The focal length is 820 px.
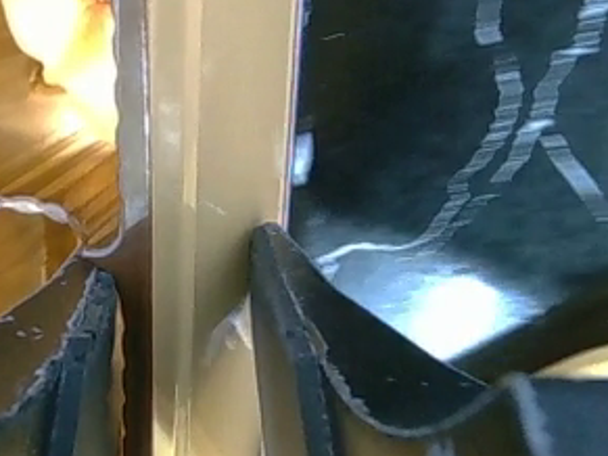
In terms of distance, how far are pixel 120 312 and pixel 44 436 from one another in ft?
0.143

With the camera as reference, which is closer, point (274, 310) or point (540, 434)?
point (540, 434)

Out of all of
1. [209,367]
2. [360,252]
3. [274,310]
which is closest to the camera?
[274,310]

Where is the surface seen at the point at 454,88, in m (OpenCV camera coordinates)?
(0.026, -0.024, 0.144)

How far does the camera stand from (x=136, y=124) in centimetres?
10.4

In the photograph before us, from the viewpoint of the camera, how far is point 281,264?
118 mm

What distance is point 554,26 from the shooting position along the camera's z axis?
5.31 inches

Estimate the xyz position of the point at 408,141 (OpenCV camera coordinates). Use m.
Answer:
(0.018, -0.016, 0.150)

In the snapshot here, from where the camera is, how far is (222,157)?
12.0 cm

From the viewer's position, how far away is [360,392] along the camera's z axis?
0.253ft

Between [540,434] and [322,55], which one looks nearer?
[540,434]

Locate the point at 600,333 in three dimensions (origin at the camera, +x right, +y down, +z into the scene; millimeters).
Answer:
(51, 18, 153)

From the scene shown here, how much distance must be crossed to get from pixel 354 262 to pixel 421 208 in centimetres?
1.8

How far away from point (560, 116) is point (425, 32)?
2.6 centimetres

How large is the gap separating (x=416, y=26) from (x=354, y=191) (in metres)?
0.034

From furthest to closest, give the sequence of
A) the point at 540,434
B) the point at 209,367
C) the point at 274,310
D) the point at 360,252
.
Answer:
the point at 360,252 → the point at 209,367 → the point at 274,310 → the point at 540,434

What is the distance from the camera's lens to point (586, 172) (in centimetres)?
14.3

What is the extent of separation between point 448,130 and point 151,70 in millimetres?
64

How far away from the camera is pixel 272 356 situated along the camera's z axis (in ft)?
0.344

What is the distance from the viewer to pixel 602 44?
5.28 inches

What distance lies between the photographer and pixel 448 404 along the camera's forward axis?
73 mm

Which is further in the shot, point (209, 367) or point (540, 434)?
point (209, 367)
